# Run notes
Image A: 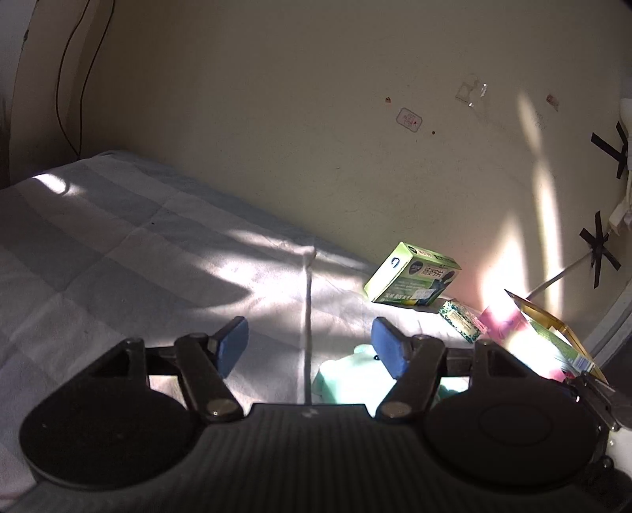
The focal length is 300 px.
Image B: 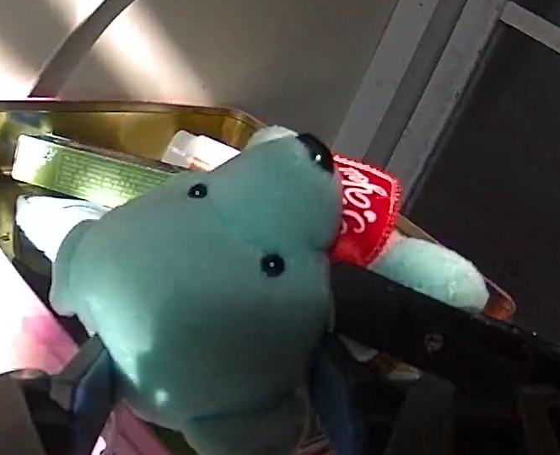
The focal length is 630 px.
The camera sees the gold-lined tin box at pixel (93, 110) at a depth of 443 millimeters.
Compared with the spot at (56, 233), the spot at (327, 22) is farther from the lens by 265 millimeters.
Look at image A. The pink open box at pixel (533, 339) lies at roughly 321 millimeters from the camera.
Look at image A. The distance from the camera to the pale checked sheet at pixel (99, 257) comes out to 211 millimeters.
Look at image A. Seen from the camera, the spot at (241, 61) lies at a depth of 332 millimeters.
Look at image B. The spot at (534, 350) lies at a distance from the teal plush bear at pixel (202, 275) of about 72 millimeters.
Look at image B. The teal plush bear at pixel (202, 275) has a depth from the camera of 129 millimeters.
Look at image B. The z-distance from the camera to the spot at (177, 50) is 473 millimeters.
